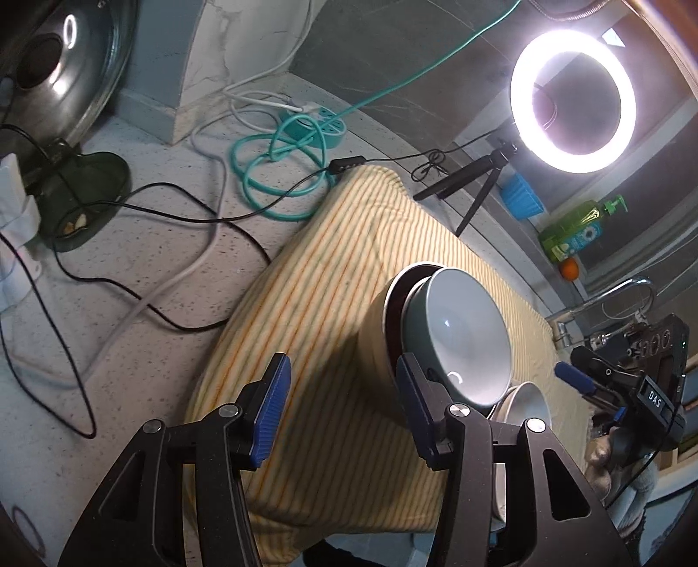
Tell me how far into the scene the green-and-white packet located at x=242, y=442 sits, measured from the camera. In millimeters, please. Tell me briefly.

I can't find the green-and-white packet in this picture.

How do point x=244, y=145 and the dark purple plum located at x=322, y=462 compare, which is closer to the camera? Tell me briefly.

This photo doesn't show any dark purple plum.

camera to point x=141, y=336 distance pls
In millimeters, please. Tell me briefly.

Point x=141, y=336 sits about 172 millimetres away.

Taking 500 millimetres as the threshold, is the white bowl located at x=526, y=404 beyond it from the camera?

no

